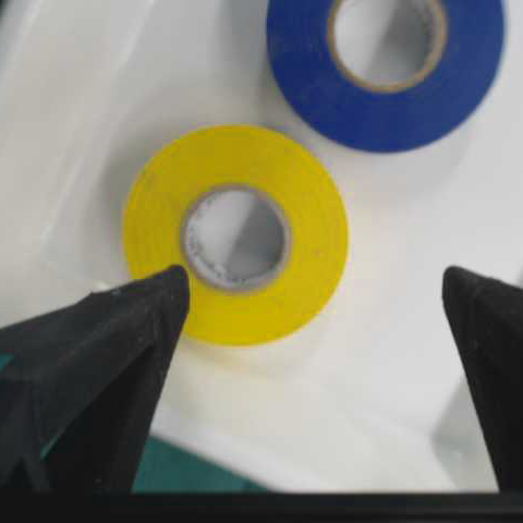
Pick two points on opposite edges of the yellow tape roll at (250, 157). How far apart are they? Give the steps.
Real span ≈ 7.3 cm
Edge pixels: (162, 150), (314, 314)
Apparent span = sqrt((314 - 162)^2 + (314 - 150)^2) = 224 px
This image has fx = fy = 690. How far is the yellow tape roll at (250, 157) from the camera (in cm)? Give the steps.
Depth = focal length * real span / apparent span = 690 * 7.3 / 224 = 22.5 cm
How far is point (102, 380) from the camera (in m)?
0.117
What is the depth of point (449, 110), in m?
0.221
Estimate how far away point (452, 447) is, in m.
0.262
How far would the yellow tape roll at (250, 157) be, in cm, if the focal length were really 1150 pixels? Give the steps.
Depth = focal length * real span / apparent span = 1150 * 7.3 / 224 = 37.5 cm
